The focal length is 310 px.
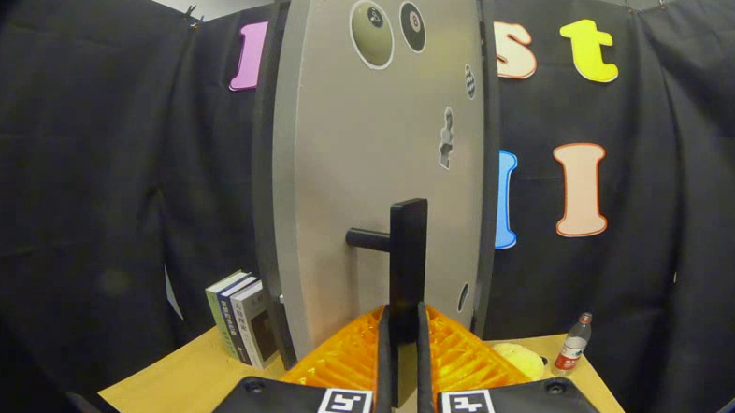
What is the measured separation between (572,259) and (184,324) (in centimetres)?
136.6

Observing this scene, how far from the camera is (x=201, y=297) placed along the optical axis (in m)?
0.949

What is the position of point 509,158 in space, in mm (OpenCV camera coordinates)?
(369, -143, 732)

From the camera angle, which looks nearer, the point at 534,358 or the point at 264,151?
the point at 264,151

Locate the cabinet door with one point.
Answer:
(377,147)

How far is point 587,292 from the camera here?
0.703m

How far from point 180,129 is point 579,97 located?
50.53 inches

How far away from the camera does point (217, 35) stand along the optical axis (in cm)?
87.6

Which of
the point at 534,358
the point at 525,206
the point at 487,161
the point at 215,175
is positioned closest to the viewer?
the point at 487,161

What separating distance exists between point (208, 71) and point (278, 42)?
2.265 ft

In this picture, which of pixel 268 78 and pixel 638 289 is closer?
pixel 268 78

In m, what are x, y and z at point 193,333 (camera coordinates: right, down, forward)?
(-0.715, 0.581, 0.978)

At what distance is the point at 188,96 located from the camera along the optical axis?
0.900m

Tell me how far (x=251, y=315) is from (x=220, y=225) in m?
0.411

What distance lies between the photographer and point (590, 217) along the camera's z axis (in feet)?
2.242

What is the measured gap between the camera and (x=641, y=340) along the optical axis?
2.079ft

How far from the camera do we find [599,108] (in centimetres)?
63.7

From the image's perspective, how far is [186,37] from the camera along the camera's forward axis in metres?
0.900
